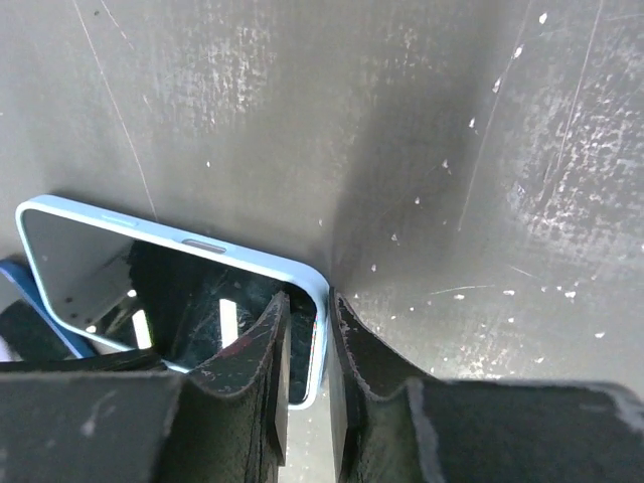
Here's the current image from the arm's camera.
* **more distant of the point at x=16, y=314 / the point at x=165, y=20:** the point at x=16, y=314
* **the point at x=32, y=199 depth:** 17.3 cm
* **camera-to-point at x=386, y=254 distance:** 13.8 cm
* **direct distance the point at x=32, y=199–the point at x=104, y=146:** 4.7 cm
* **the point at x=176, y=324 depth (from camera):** 18.0 cm
